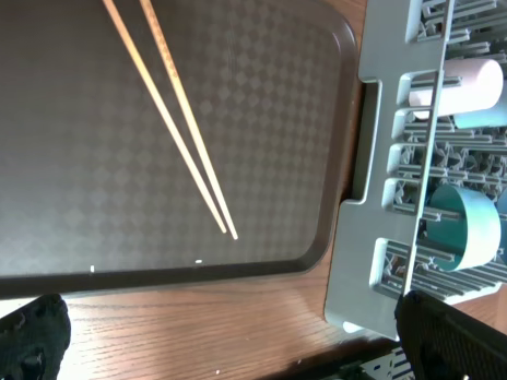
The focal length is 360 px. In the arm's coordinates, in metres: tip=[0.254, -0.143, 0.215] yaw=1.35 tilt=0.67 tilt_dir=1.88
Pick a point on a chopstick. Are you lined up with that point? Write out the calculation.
Chopstick: pixel (195, 131)
Where the gripper would land if it went straight down: (68, 196)
Offset right in the image ~ 0.110 m
Offset up in the image ~ 0.051 m
Image right, in the arm's axes = (cos(yaw), sin(yaw)) = (cos(1.35), sin(1.35)) = (0.219, 0.976)
Image up, in the arm's axes = (-sin(yaw), cos(yaw)) = (-0.976, 0.219)
Move = offset right * image right + offset up * image up = 0.110 * (0.219, 0.976) + 0.051 * (-0.976, 0.219) = (-0.026, 0.119) m
Target = tip + move = (0.254, -0.143) + (-0.026, 0.119) = (0.228, -0.024) m
Distance to move = sqrt((-0.026)**2 + 0.119**2) = 0.122 m
Lined up (within 0.02 m)? 0.122 >= 0.02, so no
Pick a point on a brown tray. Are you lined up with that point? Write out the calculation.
Brown tray: pixel (36, 187)
Where the gripper would land if it went straight down: (68, 196)
Offset right in the image ~ -0.022 m
Offset up in the image ~ 0.008 m
Image right, in the arm's axes = (cos(yaw), sin(yaw)) = (cos(1.35), sin(1.35)) = (0.219, 0.976)
Image up, in the arm's axes = (-sin(yaw), cos(yaw)) = (-0.976, 0.219)
Move = offset right * image right + offset up * image up = -0.022 * (0.219, 0.976) + 0.008 * (-0.976, 0.219) = (-0.013, -0.020) m
Target = tip + move = (0.254, -0.143) + (-0.013, -0.020) = (0.241, -0.163) m
Distance to move = sqrt((-0.013)**2 + (-0.020)**2) = 0.024 m
Lined up (within 0.02 m)? 0.024 >= 0.02, so no
